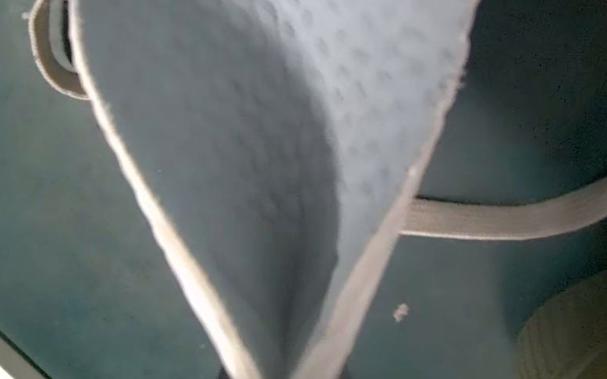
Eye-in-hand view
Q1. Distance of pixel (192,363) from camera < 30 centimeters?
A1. Yes.

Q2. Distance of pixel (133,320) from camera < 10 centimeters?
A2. No.

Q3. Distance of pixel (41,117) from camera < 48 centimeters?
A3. Yes.

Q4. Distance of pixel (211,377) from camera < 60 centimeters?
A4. Yes.

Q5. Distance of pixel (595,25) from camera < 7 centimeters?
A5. No.

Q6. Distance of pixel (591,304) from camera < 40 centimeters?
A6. Yes.

